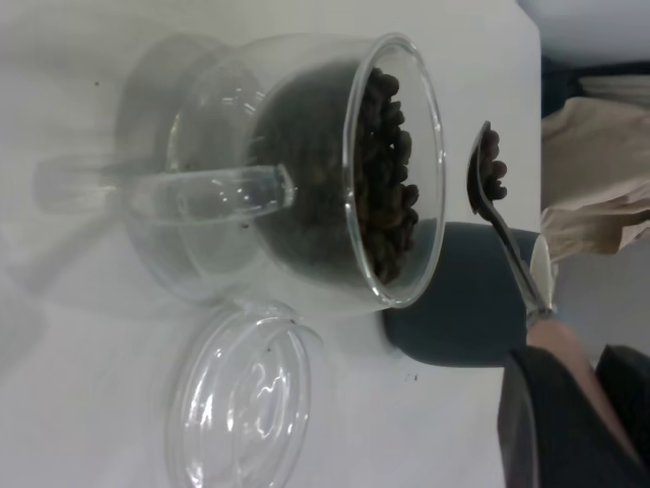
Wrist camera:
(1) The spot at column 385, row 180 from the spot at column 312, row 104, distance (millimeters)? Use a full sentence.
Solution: The vector from the spot at column 385, row 180 to the spot at column 312, row 104 has a length of 39 mm.
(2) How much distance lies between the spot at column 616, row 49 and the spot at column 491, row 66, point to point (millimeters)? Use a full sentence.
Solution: Going straight from the spot at column 616, row 49 to the spot at column 491, row 66 covers 399 mm.
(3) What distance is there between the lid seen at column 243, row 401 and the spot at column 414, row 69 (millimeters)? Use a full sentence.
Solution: distance from the lid seen at column 243, row 401 to the spot at column 414, row 69 is roughly 151 mm
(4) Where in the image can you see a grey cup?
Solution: column 457, row 315
